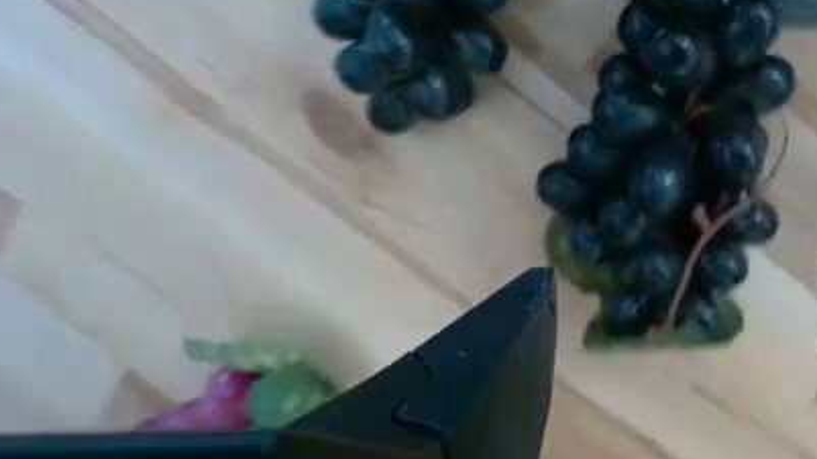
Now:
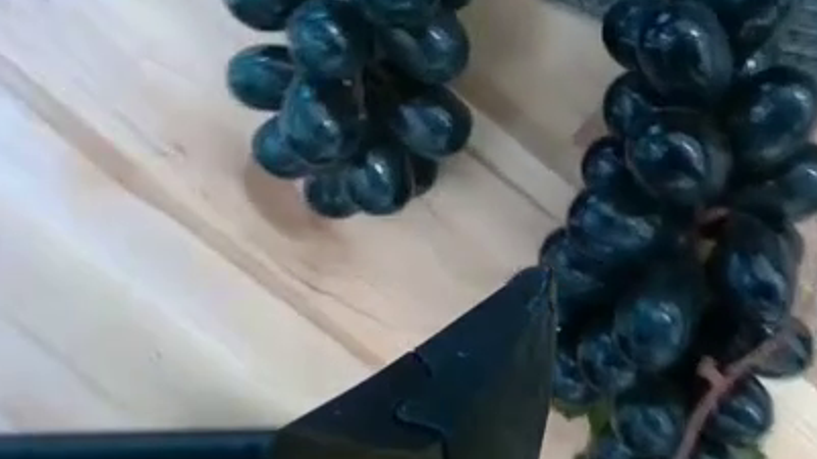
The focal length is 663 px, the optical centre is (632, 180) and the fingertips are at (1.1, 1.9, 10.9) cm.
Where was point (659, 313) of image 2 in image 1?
[661, 177]
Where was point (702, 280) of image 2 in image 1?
[693, 154]
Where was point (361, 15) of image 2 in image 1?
out of view
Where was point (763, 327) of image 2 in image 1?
[739, 189]
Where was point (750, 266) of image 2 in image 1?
[730, 143]
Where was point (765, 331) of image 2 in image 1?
[740, 193]
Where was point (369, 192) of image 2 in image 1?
[427, 103]
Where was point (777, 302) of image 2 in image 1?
[749, 168]
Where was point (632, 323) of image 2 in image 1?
[642, 184]
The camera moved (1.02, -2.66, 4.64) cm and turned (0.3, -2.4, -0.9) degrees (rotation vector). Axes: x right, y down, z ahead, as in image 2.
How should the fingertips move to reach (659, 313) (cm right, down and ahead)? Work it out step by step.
Match in image 1: (661, 177)
Lens distortion: small
With the camera's turn undone = (661, 177) rotated by (-0.3, 2.4, 0.9) degrees = (689, 181)
Parallax in y = 181 - 313 = -132 px
Pixels from centre = 181 - 180 = 1 px
Depth = (focal length · move down - pixels from centre · move ahead) / parallax = (663 · (-2.66) - 1 · 4.64) / (-132) = (-1763.58 - 4.64) / (-132) = -1768.22 / (-132) = 13.4 cm
Right of the camera = (x - centre x) · depth / focal length = (659 - 632) · 13.4 / 663 = 0.5 cm
Down from the camera = (y - centre y) · depth / focal length = (313 - 180) · 13.4 / 663 = 2.7 cm
Offset = (right, down, depth) - fingertips = (0.5, 2.7, 13.4) - (1.1, 1.9, 10.9) = (-0.6, 0.8, 2.5) cm
If I closed now, would that point be between the fingertips? no
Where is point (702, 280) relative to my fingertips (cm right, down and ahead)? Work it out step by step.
Match in image 1: (693, 154)
Lens distortion: small
With the camera's turn undone = (693, 154) rotated by (-0.3, 2.4, 0.9) degrees = (721, 159)
Parallax in y = 159 - 280 = -121 px
Pixels from centre = 159 - 180 = -21 px
Depth = (focal length · move down - pixels from centre · move ahead) / parallax = (663 · (-2.66) - (-21) · 4.64) / (-121) = (-1763.58 - (-97.44)) / (-121) = -1666.14 / (-121) = 13.8 cm
Right of the camera = (x - centre x) · depth / focal length = (702 - 632) · 13.8 / 663 = 1.5 cm
Down from the camera = (y - centre y) · depth / focal length = (280 - 180) · 13.8 / 663 = 2.1 cm
Offset = (right, down, depth) - fingertips = (1.5, 2.1, 13.8) - (1.1, 1.9, 10.9) = (0.4, 0.2, 2.9) cm
If I closed now, would that point be between the fingertips? no
